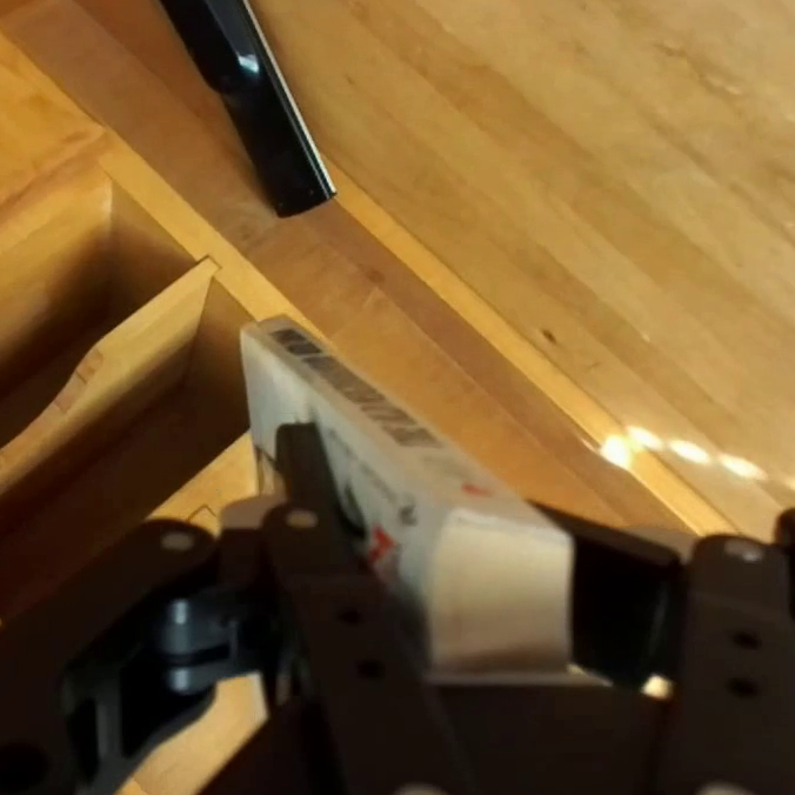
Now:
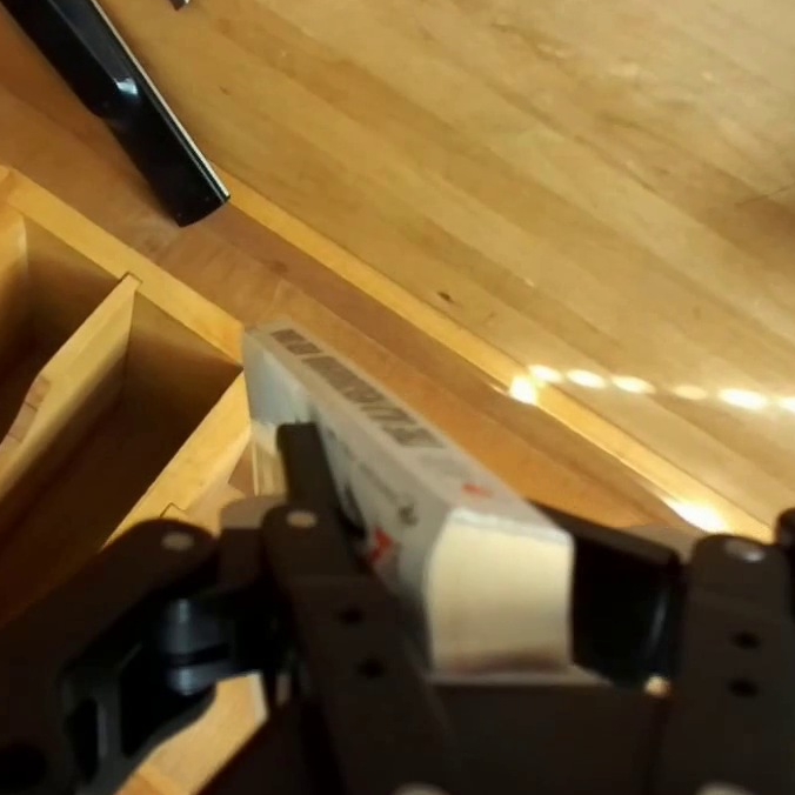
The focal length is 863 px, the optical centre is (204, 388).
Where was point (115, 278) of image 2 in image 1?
[194, 259]
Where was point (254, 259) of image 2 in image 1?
[351, 263]
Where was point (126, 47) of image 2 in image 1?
[255, 21]
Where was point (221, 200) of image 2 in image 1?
[326, 196]
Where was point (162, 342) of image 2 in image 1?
[231, 334]
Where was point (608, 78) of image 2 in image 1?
[781, 123]
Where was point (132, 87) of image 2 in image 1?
[254, 64]
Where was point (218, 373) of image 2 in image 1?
hidden
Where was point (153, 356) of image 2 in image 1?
[220, 347]
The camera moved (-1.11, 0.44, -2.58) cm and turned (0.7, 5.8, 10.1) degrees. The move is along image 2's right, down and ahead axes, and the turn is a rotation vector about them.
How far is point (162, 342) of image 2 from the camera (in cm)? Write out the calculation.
Match in image 1: (231, 334)
Lens distortion: small
With the camera's turn undone = (231, 334) rotated by (-0.7, -5.8, -10.1) degrees = (135, 348)
Shift in x = 135 - 162 = -27 px
Pixels from centre = 135 - 204 = -69 px
Depth = (focal length × move right - pixels from centre × move ahead) / shift = (863 × (-1.11) - (-69) × (-2.58)) / (-27) = (-957.93 - 178.02) / (-27) = -1135.95 / (-27) = 42.1 cm
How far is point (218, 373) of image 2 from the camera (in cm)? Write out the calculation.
Match in image 1: hidden, so can't triangulate
Depth ≈ 41.4 cm
